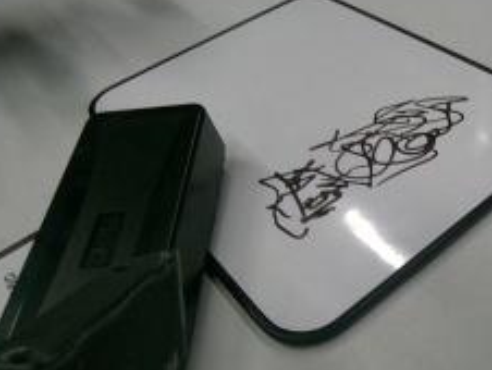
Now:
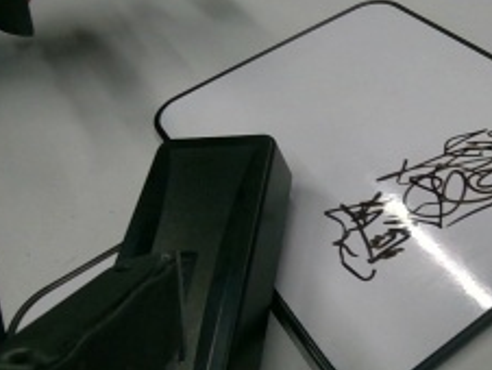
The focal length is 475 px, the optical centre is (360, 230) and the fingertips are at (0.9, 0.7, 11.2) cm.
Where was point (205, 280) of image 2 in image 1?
[133, 236]
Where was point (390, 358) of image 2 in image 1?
[321, 305]
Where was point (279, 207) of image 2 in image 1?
[213, 177]
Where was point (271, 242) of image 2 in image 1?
[204, 208]
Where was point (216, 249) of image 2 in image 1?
[144, 207]
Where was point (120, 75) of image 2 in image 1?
[53, 69]
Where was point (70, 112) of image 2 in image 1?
[0, 106]
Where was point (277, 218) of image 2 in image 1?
[211, 187]
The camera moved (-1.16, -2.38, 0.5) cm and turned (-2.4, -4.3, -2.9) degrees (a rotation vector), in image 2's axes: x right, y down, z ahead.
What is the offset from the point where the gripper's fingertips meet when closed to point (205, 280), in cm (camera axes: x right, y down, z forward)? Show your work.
Match in image 1: (133, 236)
Lens distortion: small
Corrected for the turn = (133, 236) rotated by (2.4, 4.3, 2.9) degrees = (176, 206)
Disparity in y = 206 - 280 = -74 px
Pixels from centre = 206 - 230 = -24 px
Depth = (focal length × move down - pixels from centre × move ahead) / disparity = (475 × (-2.38) - (-24) × 0.5) / (-74) = (-1130.5 - (-12)) / (-74) = -1118.5 / (-74) = 15.1 cm
Right of the camera = (x - centre x) × depth / focal length = (205 - 360) × 15.1 / 475 = -4.9 cm
Down from the camera = (y - centre y) × depth / focal length = (280 - 230) × 15.1 / 475 = 1.6 cm
From the fingertips = (right, down, depth) - fingertips = (-4.9, 1.6, 15.1) - (0.9, 0.7, 11.2) = (-5.8, 0.9, 3.9) cm
If I closed now, would that point be between the fingertips? no
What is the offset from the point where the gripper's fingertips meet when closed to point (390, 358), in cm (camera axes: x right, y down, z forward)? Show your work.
Match in image 1: (321, 305)
Lens distortion: small
Corrected for the turn = (321, 305) rotated by (2.4, 4.3, 2.9) degrees = (354, 283)
Disparity in y = 283 - 358 = -75 px
Pixels from centre = 283 - 230 = 53 px
Depth = (focal length × move down - pixels from centre × move ahead) / disparity = (475 × (-2.38) - 53 × 0.5) / (-75) = (-1130.5 - 26.5) / (-75) = -1157 / (-75) = 15.4 cm
Right of the camera = (x - centre x) × depth / focal length = (390 - 360) × 15.4 / 475 = 1.0 cm
Down from the camera = (y - centre y) × depth / focal length = (358 - 230) × 15.4 / 475 = 4.1 cm
From the fingertips = (right, down, depth) - fingertips = (1.0, 4.1, 15.4) - (0.9, 0.7, 11.2) = (0.1, 3.4, 4.2) cm
If I closed now, would that point be between the fingertips? no
